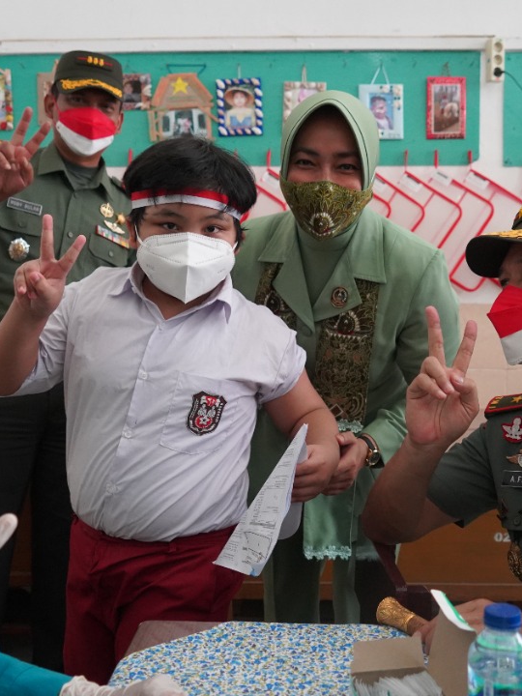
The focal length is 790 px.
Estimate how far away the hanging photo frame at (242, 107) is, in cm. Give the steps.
Edge pixels: (239, 78), (239, 136)
True size ≈ 28.4 cm
Size in pixels = 136 − 78 = 58 px
Distance from the camera = focal length × true size ÷ size in pixels = 790 × 28.4 ÷ 58 = 386.8 cm
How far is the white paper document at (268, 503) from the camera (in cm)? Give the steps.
Edge pixels: (307, 425), (216, 565)
True size ≈ 30.3 cm
Size in pixels = √((307 − 216)² + (565 − 425)²) = 167 px
Distance from the camera = focal length × true size ÷ size in pixels = 790 × 30.3 ÷ 167 = 143.3 cm
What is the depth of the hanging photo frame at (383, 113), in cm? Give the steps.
Edge pixels: (383, 83), (383, 139)
True size ≈ 26.9 cm
Size in pixels = 139 − 83 = 56 px
Distance from the camera = focal length × true size ÷ size in pixels = 790 × 26.9 ÷ 56 = 379.5 cm
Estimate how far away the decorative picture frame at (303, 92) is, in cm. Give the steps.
Edge pixels: (282, 116), (326, 84)
True size ≈ 26.4 cm
Size in pixels = √((326 − 282)² + (116 − 84)²) = 54 px
Distance from the camera = focal length × true size ÷ size in pixels = 790 × 26.4 ÷ 54 = 386.2 cm
